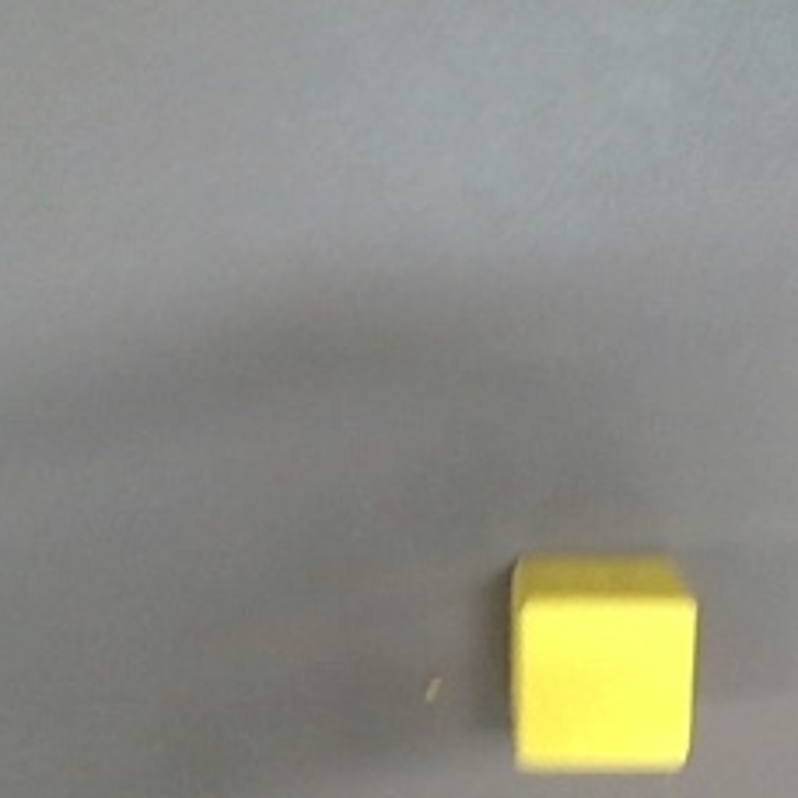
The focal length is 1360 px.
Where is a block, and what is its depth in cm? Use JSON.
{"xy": [607, 663], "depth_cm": 38.9}
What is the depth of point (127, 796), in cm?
43.8
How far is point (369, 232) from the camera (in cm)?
39.7
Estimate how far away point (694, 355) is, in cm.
41.3
